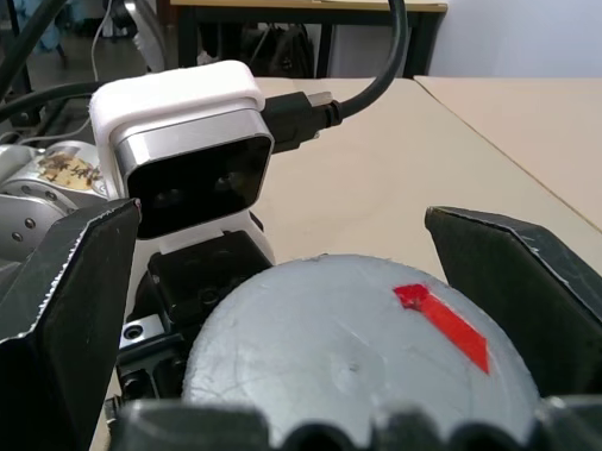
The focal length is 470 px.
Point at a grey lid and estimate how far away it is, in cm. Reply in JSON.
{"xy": [350, 359], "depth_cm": 6.2}
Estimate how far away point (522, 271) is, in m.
0.072
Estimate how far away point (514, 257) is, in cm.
7.4
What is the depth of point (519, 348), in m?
0.074
